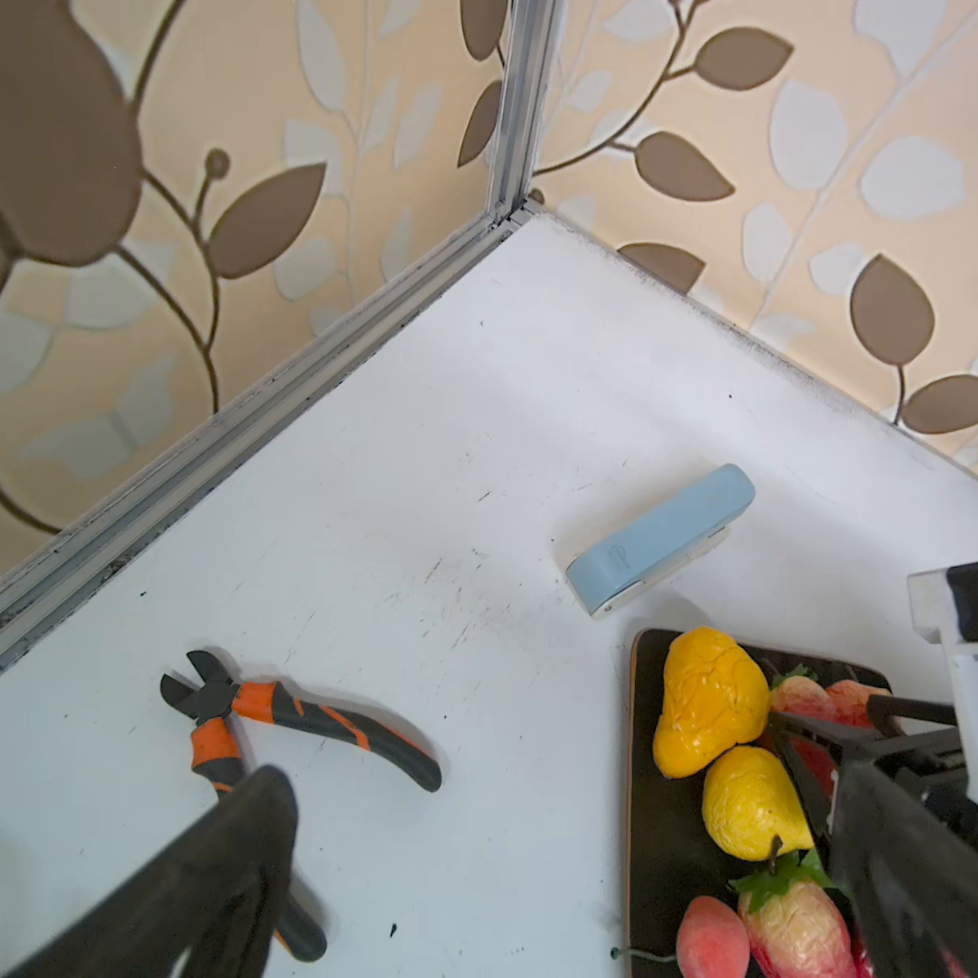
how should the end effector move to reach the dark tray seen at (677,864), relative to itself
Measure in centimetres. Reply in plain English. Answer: Looks like 6.3 centimeters to the right, 22.9 centimeters down and 12.5 centimeters forward.
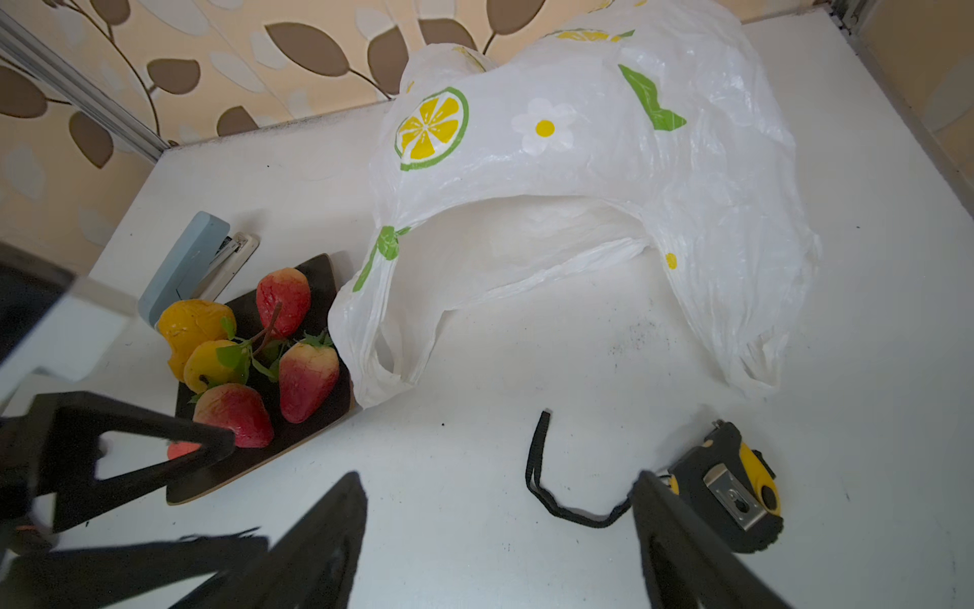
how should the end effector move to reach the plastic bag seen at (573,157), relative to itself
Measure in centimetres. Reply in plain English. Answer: Looks like 5.2 centimeters to the right, 6.3 centimeters up and 17.3 centimeters forward.
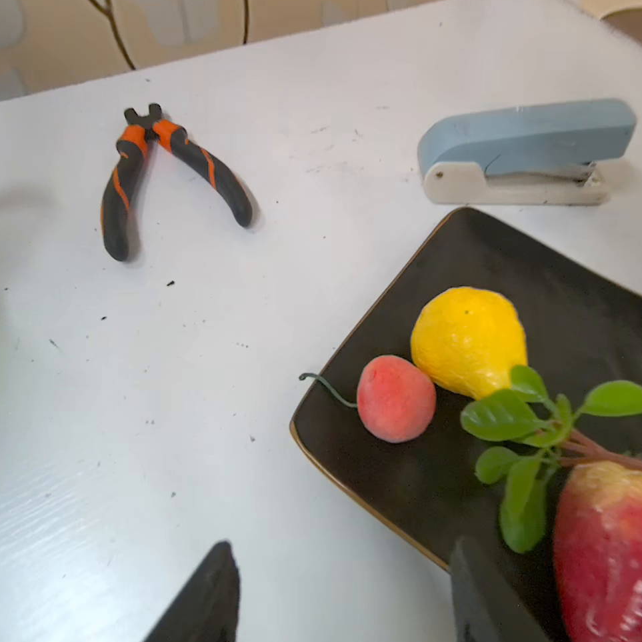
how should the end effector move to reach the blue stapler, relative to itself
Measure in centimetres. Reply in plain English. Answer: Looks like 12.9 centimeters to the right, 3.5 centimeters up and 26.9 centimeters forward.
